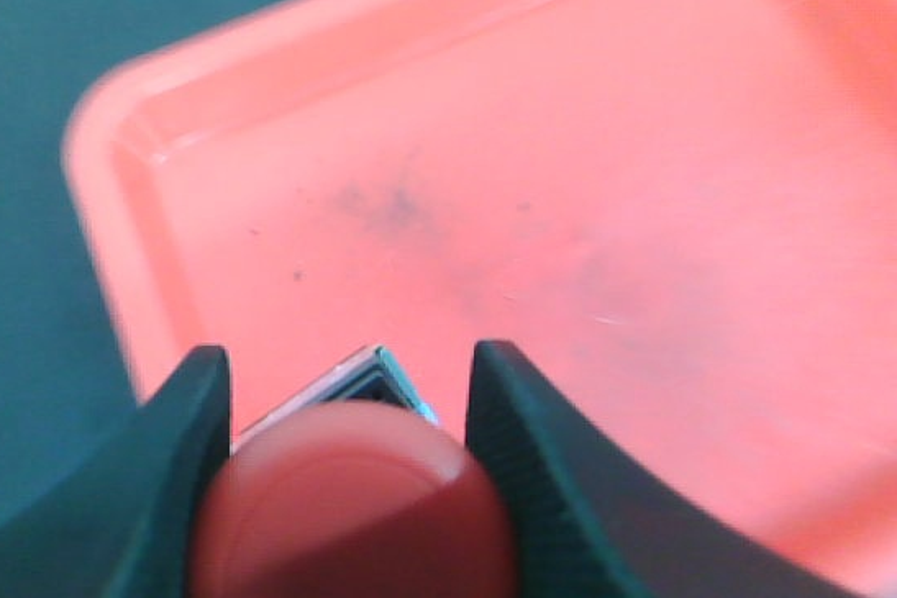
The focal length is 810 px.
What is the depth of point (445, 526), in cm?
9.0
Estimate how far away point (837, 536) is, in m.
0.259
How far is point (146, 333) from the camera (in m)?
0.274
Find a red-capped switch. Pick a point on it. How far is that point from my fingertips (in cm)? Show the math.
Where the fingertips would meet: pixel (358, 400), depth ≈ 12.0 cm
Red-capped switch: pixel (358, 515), depth ≈ 8.9 cm
Ahead = object depth − fingertip depth = 8.9 − 12.0 = -3.1 cm
Right of the fingertips ≈ 0.0 cm
Down from the fingertips ≈ 0.5 cm
Total distance = √(ahead² + right² + down²) = √((-3.1)² + 0.0² + 0.5²) = 3.1 cm
